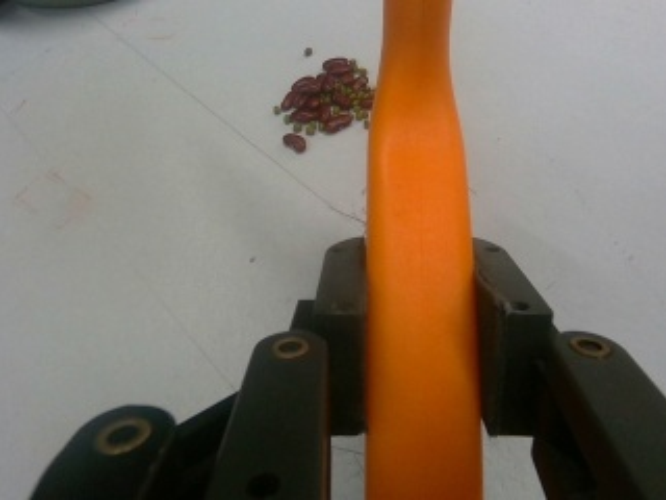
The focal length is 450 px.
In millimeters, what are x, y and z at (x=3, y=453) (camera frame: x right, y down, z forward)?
(-138, 86, 203)

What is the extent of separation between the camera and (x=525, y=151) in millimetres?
233

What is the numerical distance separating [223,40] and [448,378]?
30.5 cm

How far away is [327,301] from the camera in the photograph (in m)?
0.081

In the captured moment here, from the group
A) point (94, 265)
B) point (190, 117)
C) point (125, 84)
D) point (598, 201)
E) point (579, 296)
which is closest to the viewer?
point (579, 296)

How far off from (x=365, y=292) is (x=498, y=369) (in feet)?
0.089

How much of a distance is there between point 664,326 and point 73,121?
346 mm

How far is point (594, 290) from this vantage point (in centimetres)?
19.1

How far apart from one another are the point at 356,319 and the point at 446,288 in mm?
21

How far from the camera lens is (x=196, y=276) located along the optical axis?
0.751ft

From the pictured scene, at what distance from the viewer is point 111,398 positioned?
206mm

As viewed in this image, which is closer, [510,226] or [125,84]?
[510,226]

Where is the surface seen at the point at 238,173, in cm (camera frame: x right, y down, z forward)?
(-5.2, -4.2, 25.7)

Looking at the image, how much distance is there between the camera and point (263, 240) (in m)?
0.232

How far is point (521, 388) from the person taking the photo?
0.245ft

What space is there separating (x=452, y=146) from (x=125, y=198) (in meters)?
0.214

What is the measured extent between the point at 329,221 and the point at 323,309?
0.508ft

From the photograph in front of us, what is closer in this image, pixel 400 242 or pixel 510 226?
pixel 400 242

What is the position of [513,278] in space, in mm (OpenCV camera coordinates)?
(34, 5, 84)

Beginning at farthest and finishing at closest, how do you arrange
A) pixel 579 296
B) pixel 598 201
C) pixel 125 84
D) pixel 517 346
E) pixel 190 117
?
pixel 125 84, pixel 190 117, pixel 598 201, pixel 579 296, pixel 517 346

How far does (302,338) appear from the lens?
0.074 meters

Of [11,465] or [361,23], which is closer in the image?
[11,465]

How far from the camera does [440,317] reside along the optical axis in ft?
0.277
